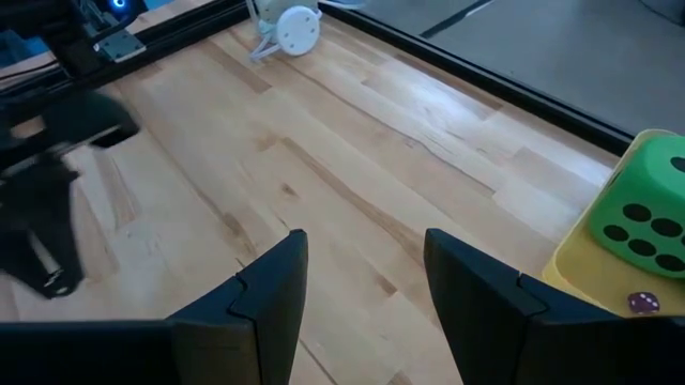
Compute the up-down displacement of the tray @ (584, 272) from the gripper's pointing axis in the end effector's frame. down 110 mm
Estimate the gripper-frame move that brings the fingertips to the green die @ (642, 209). right 209 mm, down 45 mm and forward 136 mm
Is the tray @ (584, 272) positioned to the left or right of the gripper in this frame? right
